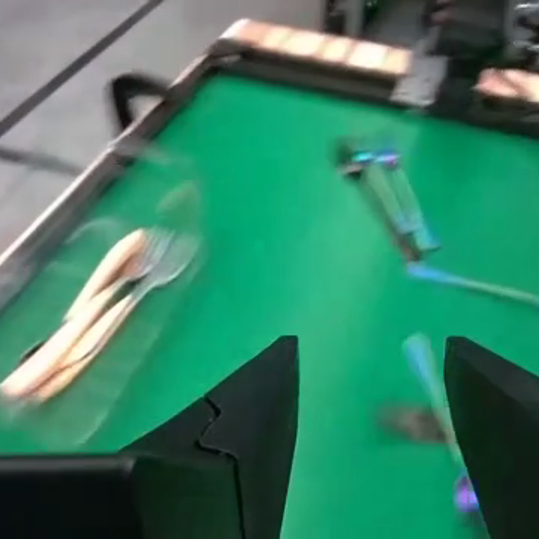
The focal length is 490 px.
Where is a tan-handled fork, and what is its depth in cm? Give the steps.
Pixel: (168, 270)
Opposite edges: (39, 402), (195, 238)
Apparent span = sqrt((195 - 39)^2 + (402 - 238)^2) = 226 px
Physical span ≈ 20.6 cm
Depth = focal length * physical span / apparent span = 490 * 20.6 / 226 = 44.7 cm
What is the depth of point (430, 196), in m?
0.57
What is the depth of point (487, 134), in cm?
65.7
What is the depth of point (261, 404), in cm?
7.2
